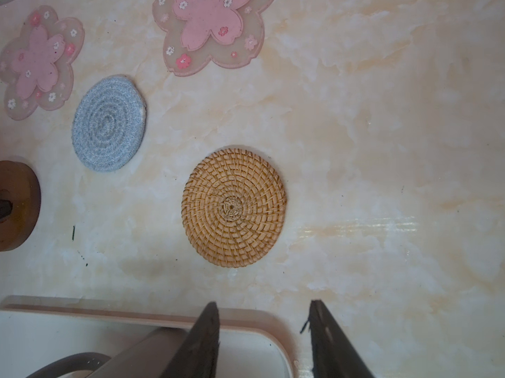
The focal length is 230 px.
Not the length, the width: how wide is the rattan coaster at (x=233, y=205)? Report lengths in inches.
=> 4.1
